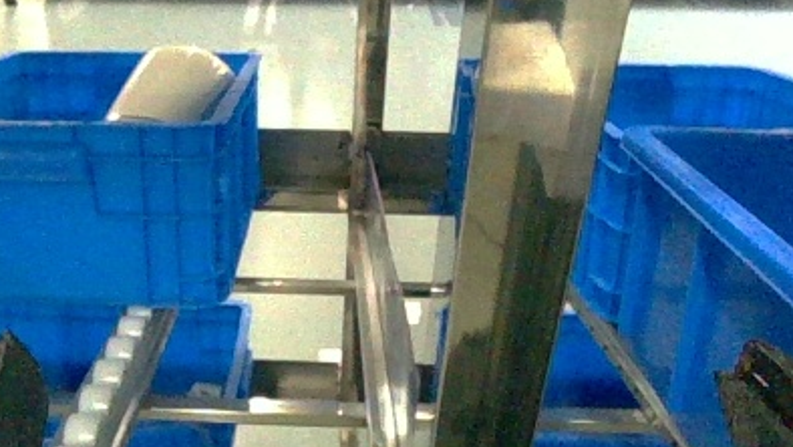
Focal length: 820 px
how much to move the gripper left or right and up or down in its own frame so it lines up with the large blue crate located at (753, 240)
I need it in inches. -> 8.6 inches to the right, 6.4 inches down
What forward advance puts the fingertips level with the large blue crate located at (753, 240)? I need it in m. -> 0.276 metres
